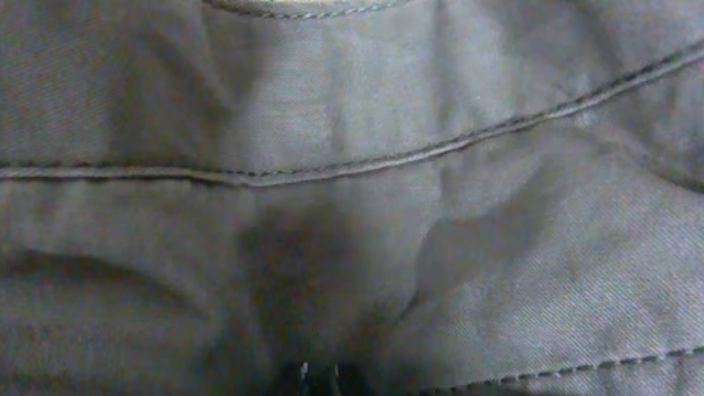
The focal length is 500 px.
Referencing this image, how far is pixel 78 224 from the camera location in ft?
0.312

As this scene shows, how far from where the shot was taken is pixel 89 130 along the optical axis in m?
0.101

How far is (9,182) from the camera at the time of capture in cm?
9.3

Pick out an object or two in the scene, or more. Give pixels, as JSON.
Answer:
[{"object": "clothes", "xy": [293, 194]}]

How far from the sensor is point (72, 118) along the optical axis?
100 mm

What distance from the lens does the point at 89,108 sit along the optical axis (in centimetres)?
10.2

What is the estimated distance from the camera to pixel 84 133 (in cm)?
10.1

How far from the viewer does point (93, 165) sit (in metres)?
0.100

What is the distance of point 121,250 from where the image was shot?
3.80 inches
